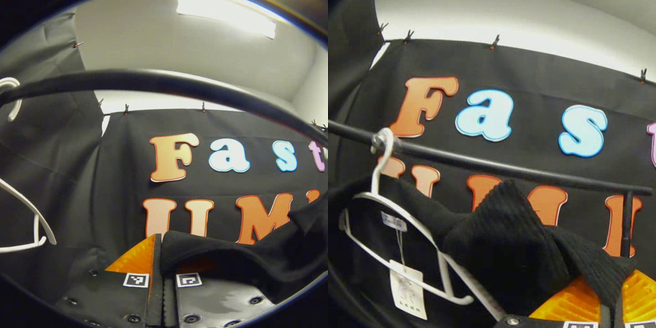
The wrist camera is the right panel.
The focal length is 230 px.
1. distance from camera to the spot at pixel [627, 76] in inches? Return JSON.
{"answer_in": 36.9}
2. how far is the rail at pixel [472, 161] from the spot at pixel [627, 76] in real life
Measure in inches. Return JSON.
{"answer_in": 42.9}
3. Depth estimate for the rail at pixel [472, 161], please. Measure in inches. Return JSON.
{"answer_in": 12.1}
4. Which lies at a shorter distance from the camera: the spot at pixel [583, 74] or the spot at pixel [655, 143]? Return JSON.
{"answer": "spot at pixel [655, 143]"}
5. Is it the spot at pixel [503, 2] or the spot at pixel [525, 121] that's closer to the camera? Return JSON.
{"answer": "spot at pixel [525, 121]"}
